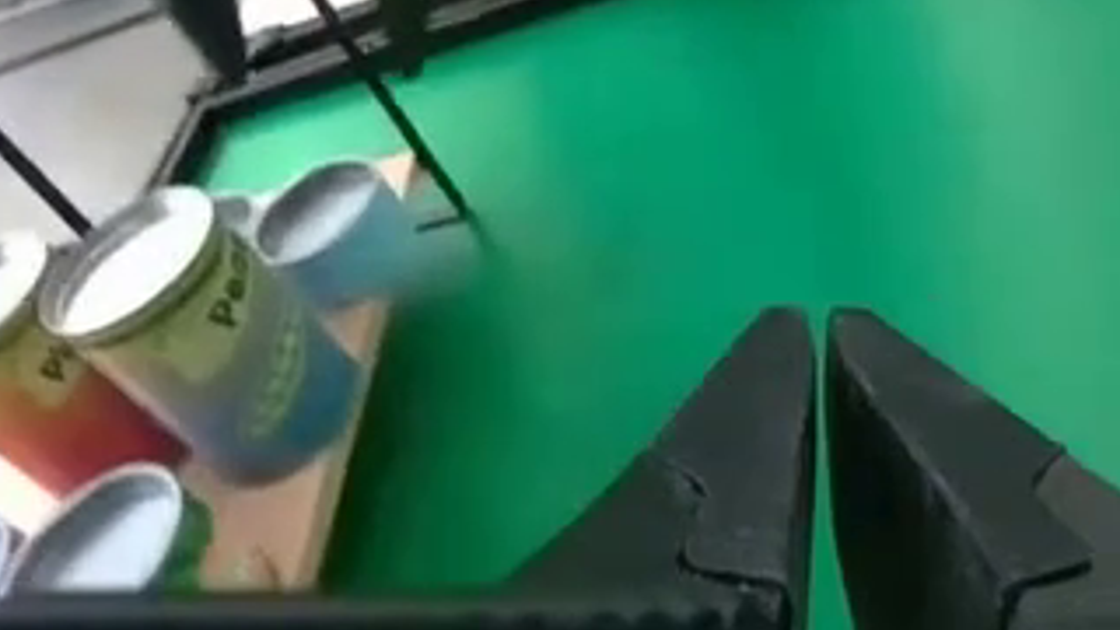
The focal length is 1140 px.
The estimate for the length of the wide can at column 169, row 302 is 11.4 centimetres.
